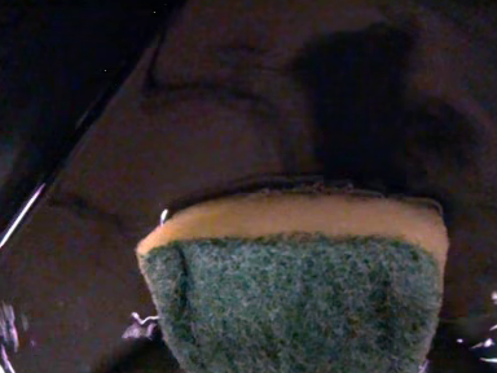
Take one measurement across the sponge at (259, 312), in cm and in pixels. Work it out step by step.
Physical size ≈ 5.4 cm
Opposite edges: (159, 312), (438, 312)
Apparent size = 438 − 159 = 279 px
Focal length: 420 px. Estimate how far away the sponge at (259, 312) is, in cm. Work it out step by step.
Distance = focal length × physical size ÷ apparent size = 420 × 5.4 ÷ 279 = 8.1 cm
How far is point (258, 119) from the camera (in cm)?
8.6
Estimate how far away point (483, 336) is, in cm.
9.9
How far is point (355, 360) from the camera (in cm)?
8.1
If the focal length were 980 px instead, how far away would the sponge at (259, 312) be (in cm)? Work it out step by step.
Distance = focal length × physical size ÷ apparent size = 980 × 5.4 ÷ 279 = 19.0 cm
